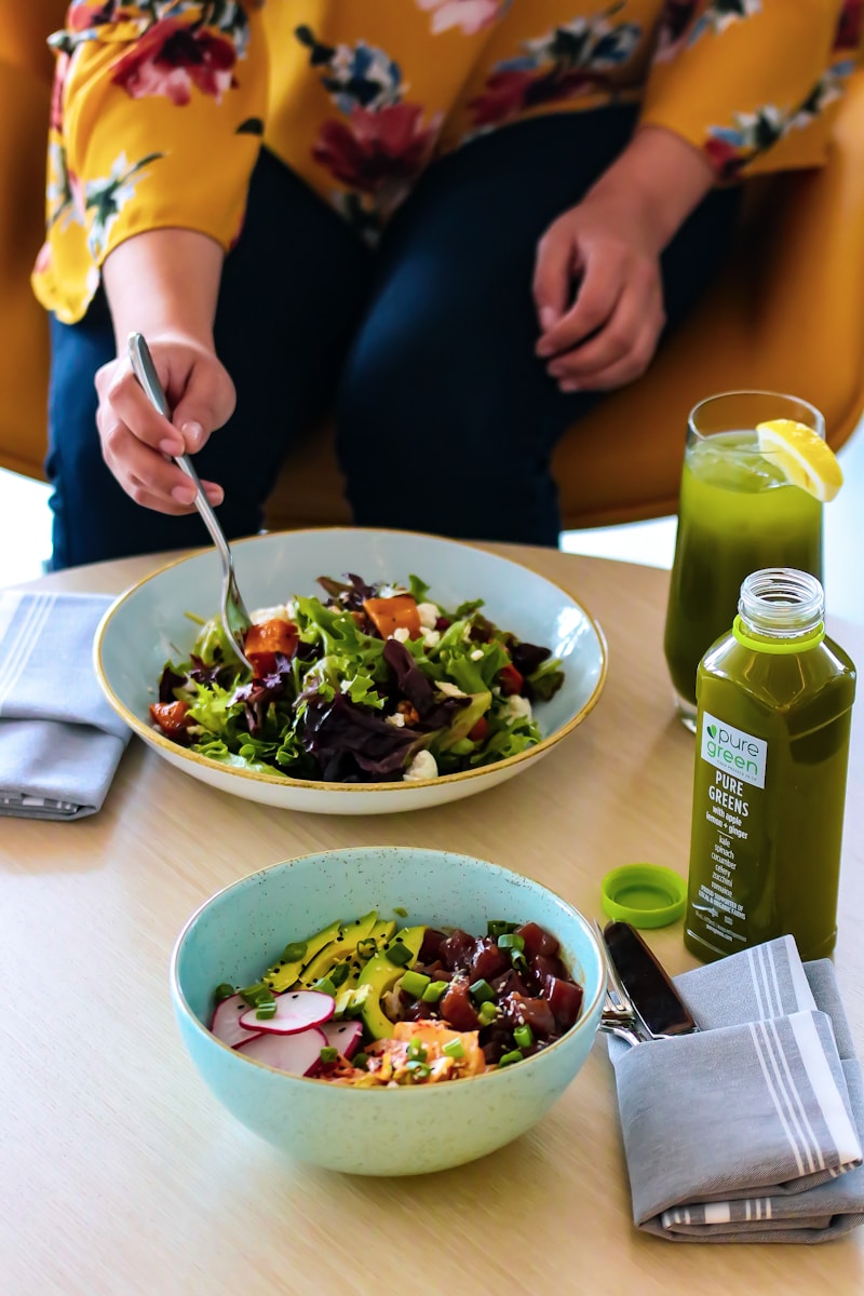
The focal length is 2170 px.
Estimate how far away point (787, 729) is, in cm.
83.6
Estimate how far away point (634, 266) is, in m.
1.324
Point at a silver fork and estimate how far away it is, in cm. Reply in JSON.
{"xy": [202, 501], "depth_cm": 104.6}
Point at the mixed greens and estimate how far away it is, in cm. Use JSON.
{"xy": [361, 687], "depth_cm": 96.8}
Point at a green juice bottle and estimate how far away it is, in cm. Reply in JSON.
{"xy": [770, 773], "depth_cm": 84.4}
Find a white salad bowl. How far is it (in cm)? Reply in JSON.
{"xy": [292, 575], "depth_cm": 115.6}
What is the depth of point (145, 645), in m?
1.078
